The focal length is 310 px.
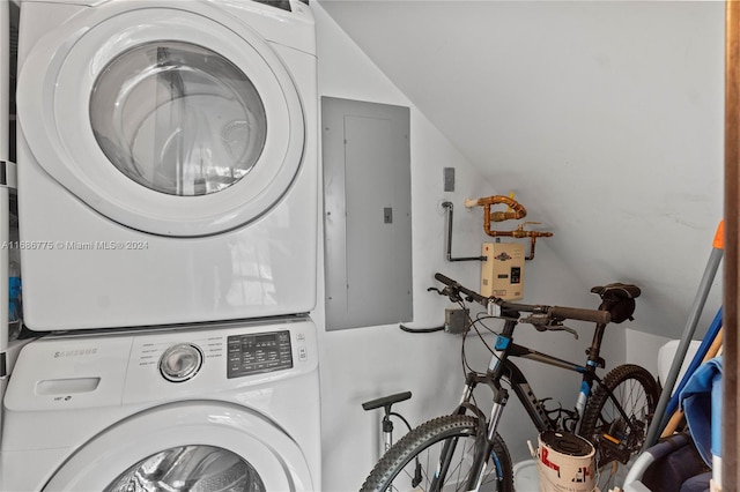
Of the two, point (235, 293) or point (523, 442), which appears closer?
point (235, 293)

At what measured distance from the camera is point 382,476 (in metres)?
0.99

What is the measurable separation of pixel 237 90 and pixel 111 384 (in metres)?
0.76

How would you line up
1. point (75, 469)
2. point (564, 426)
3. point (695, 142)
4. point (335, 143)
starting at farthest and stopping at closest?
point (564, 426), point (335, 143), point (695, 142), point (75, 469)

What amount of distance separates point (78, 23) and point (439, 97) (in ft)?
3.75

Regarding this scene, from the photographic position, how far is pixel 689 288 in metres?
1.32

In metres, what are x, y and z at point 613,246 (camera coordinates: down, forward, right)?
(0.00, 1.42, 1.11)

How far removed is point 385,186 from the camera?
4.57 ft

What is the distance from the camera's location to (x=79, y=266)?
694 millimetres

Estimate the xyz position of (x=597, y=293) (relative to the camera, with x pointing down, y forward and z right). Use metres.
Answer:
(0.26, 1.70, 1.23)

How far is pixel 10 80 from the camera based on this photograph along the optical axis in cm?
70

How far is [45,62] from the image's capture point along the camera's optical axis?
0.66 metres

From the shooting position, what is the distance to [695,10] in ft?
2.21

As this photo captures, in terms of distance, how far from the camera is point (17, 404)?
597mm

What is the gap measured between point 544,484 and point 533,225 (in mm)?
1137

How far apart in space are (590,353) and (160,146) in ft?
6.05

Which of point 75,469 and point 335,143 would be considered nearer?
point 75,469

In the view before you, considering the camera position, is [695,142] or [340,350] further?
[340,350]

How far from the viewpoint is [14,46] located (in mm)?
745

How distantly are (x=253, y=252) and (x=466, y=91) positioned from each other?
1.01 metres

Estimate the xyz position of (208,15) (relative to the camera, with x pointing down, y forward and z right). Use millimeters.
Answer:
(-557, 756, -389)

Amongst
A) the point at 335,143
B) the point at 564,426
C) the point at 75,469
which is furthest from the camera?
the point at 564,426

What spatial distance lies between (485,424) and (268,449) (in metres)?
0.78
